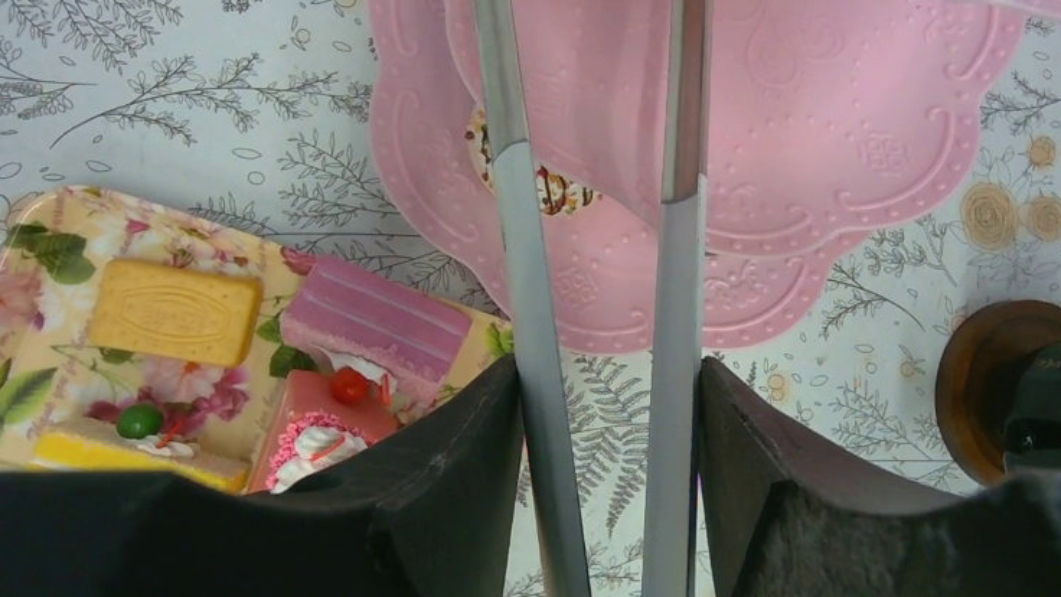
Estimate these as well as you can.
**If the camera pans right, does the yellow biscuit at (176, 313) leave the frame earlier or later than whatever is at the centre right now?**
earlier

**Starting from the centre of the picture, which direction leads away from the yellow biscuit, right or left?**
right

